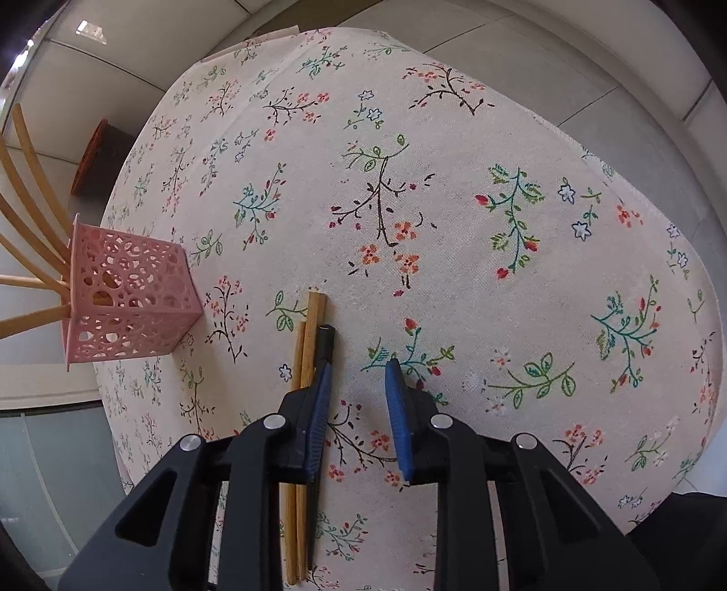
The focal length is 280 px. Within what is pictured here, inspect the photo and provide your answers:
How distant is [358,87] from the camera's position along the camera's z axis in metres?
0.140

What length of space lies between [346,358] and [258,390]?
0.064 m

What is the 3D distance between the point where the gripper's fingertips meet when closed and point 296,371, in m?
0.036

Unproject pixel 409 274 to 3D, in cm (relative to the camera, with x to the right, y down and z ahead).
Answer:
(2.3, -1.2, 12.6)

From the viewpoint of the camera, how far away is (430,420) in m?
0.074

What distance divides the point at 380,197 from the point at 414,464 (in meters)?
0.116

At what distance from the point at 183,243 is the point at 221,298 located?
75mm

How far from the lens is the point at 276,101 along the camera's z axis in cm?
16.6

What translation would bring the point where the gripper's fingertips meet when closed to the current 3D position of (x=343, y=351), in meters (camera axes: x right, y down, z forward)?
(-0.009, -0.012, 0.007)

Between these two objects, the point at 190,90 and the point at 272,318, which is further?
the point at 190,90

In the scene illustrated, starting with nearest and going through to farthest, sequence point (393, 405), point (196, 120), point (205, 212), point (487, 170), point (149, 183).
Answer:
point (393, 405), point (487, 170), point (205, 212), point (196, 120), point (149, 183)

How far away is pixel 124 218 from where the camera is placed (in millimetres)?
253

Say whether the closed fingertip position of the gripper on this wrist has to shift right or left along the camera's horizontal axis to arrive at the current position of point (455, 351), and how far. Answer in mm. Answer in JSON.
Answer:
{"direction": "right", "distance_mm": 41}

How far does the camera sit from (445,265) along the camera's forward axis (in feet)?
0.392

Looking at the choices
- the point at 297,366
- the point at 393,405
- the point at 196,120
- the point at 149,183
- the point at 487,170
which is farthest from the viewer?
the point at 149,183

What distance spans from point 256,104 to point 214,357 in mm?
199

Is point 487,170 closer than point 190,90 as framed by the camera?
Yes

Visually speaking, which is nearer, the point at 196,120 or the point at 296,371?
the point at 296,371

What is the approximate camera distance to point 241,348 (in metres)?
0.163

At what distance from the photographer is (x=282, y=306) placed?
0.152m

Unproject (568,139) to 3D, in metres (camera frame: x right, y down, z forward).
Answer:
(0.108, -0.083, 0.095)

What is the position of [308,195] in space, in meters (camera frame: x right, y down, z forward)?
(-0.028, -0.059, 0.148)

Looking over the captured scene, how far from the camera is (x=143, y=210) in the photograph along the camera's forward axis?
0.233 m

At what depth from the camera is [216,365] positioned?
0.173 meters

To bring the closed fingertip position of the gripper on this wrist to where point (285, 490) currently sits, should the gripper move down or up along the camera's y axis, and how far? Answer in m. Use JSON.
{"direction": "down", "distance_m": 0.085}

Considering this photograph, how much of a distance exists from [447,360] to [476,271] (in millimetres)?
41

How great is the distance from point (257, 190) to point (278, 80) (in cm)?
10.7
